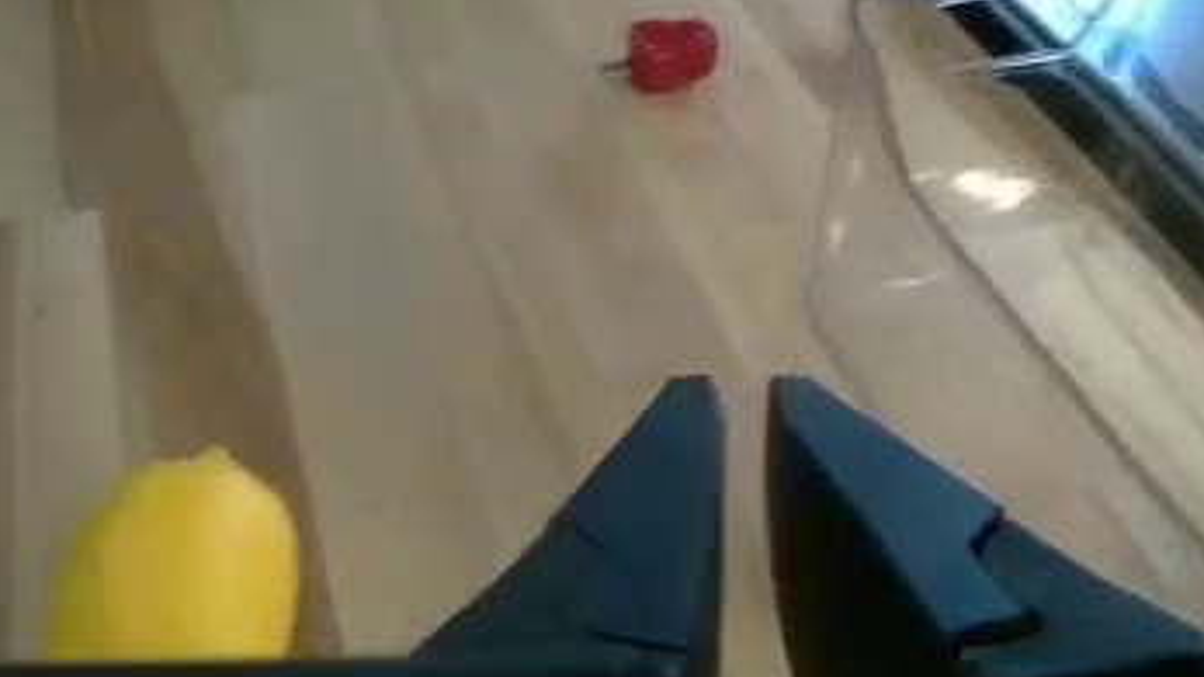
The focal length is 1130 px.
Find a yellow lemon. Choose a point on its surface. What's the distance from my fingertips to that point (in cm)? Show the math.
Where the fingertips would meet: pixel (766, 427), depth ≈ 10.9 cm
Yellow lemon: pixel (178, 560), depth ≈ 23.2 cm
Ahead = object depth - fingertip depth = 23.2 - 10.9 = 12.3 cm
Right of the fingertips ≈ -10.9 cm
Down from the fingertips ≈ 4.9 cm
Distance = sqrt(ahead^2 + right^2 + down^2) = sqrt(12.3^2 + (-10.9)^2 + 4.9^2) = 17.1 cm
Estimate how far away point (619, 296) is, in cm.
36.6
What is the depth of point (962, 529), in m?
0.073
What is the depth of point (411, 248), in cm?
36.9
